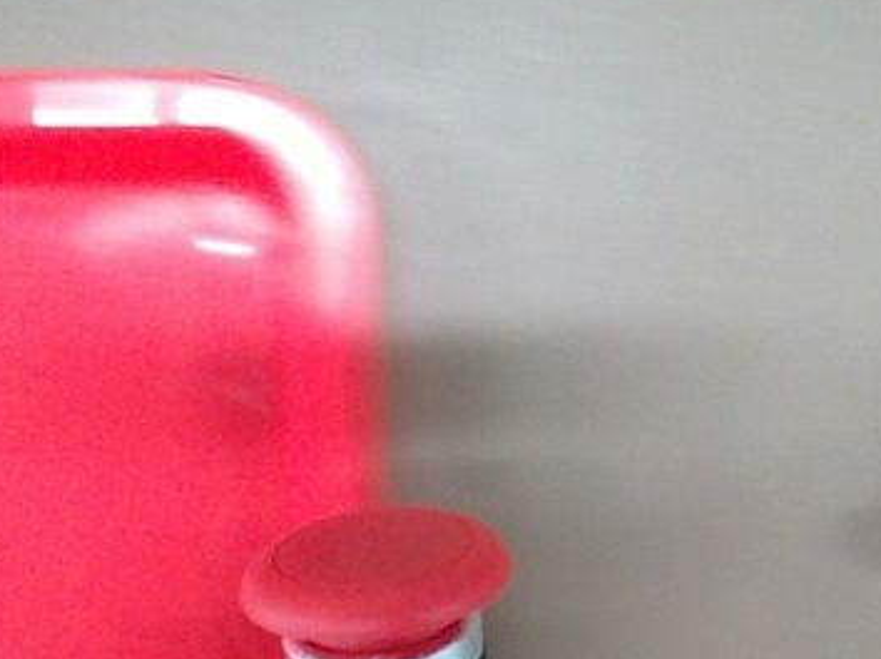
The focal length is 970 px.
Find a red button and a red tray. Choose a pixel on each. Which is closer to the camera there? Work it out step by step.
Red button: at (369, 580), depth: about 14.0 cm
Red tray: at (21, 341), depth: about 26.4 cm
Compare the depths: 14.0 < 26.4
Closer to the camera: red button
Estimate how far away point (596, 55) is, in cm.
26.4
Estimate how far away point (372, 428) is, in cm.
27.9
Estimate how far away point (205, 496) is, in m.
0.277
